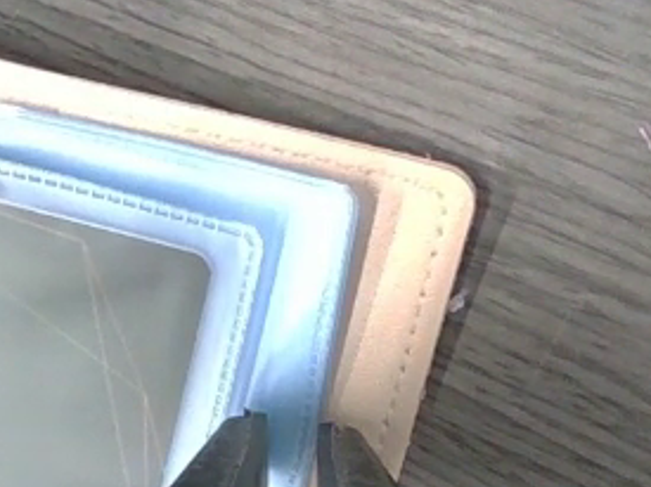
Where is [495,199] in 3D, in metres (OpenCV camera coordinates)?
(0.023, -0.006, 0.141)

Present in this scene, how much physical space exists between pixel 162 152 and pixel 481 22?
4.9 cm

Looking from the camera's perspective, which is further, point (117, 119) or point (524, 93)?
point (117, 119)

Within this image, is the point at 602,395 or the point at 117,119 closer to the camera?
the point at 602,395

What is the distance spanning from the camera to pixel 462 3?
0.14 meters

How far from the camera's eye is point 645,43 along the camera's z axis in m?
0.13

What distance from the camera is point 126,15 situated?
164 mm

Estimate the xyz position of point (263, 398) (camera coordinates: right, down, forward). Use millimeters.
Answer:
(-9, 23, 149)

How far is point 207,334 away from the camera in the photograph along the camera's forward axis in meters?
0.15

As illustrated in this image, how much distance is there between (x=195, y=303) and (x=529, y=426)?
50mm

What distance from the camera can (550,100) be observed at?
13.8cm

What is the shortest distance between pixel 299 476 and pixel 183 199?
1.74 inches

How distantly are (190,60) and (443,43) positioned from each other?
0.04 m

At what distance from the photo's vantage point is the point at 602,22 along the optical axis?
13.4cm

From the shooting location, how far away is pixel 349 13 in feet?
0.49

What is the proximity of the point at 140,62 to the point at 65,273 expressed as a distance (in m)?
0.04

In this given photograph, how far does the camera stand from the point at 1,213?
14.9 centimetres

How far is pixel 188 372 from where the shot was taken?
149 mm

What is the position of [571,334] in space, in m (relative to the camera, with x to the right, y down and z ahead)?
(0.033, 0.012, 0.138)

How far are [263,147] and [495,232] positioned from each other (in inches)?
1.42
